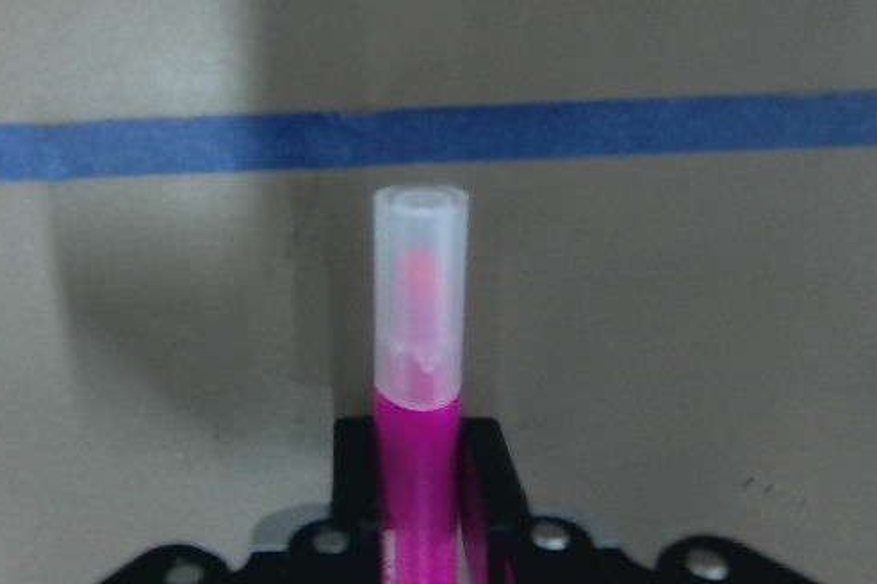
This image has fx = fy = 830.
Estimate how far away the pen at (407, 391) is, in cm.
14.6
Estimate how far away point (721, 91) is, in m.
0.141
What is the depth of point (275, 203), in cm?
14.3
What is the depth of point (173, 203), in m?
0.142
